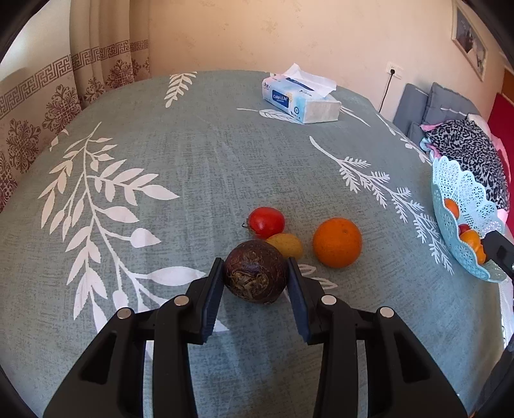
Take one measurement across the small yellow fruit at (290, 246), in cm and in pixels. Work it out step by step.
Real span ≈ 2.4 cm
Edges: (275, 234), (301, 256)
Span in pixels = √((301 - 275)² + (256 - 234)²) = 34 px
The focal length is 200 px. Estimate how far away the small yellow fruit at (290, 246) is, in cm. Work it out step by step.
Depth = focal length · real span / span in pixels = 200 · 2.4 / 34 = 14.1 cm
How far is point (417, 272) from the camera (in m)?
0.142
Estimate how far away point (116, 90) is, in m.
0.328
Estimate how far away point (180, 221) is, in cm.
15.7
